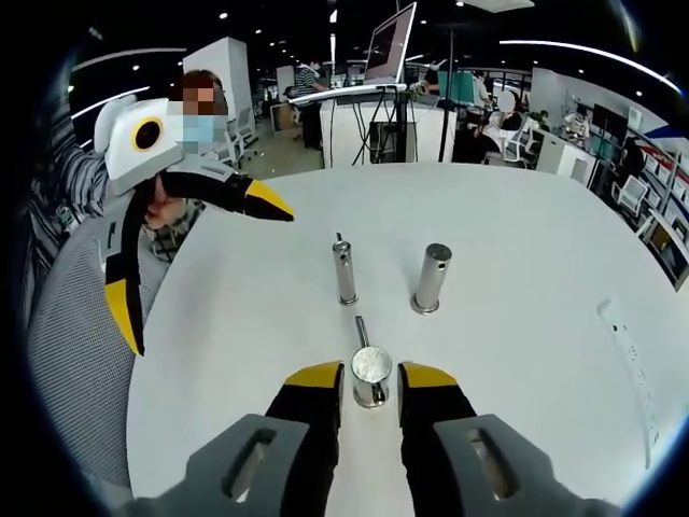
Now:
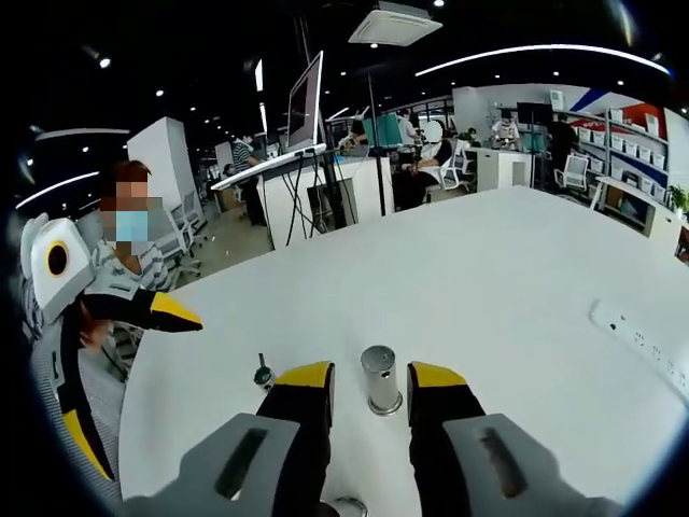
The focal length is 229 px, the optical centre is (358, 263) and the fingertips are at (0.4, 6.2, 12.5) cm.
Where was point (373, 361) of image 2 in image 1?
[436, 251]
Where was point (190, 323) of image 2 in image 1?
[281, 213]
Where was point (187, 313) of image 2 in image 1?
[281, 203]
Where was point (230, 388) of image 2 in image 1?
[279, 285]
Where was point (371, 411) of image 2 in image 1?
[411, 309]
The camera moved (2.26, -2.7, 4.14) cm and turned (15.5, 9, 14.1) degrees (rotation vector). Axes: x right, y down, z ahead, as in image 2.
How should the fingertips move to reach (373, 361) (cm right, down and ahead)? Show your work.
Match in image 1: (436, 251)
Lens distortion: too large to triangulate
Depth by eye ≈ 11.8 cm
Right of the camera ≈ 0.8 cm
Down from the camera ≈ 5.4 cm
Offset = (right, down, depth) - fingertips = (0.8, 5.4, 11.8) - (0.4, 6.2, 12.5) = (0.4, -0.8, -0.7) cm
Between the fingers? yes
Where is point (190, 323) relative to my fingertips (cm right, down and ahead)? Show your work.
Match in image 1: (281, 213)
Lens distortion: too large to triangulate
Depth by eye ≈ 13.9 cm
Right of the camera ≈ -13.2 cm
Down from the camera ≈ 4.7 cm
Offset = (right, down, depth) - fingertips = (-13.2, 4.7, 13.9) - (0.4, 6.2, 12.5) = (-13.6, -1.5, 1.4) cm
Between the fingers? no
